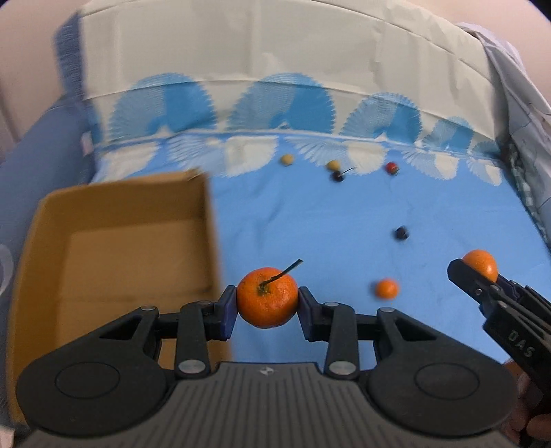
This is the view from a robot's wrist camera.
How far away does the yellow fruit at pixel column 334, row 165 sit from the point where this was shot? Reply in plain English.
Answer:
I'd estimate 0.548 m.
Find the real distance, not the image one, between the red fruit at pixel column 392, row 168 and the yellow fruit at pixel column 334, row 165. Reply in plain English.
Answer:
Roughly 0.159 m.
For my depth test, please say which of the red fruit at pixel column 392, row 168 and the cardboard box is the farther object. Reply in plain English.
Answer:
The red fruit is deeper.
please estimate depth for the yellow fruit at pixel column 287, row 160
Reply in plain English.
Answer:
Maybe 0.552 m.
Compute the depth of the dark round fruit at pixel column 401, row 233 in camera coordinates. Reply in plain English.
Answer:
Approximately 0.460 m.
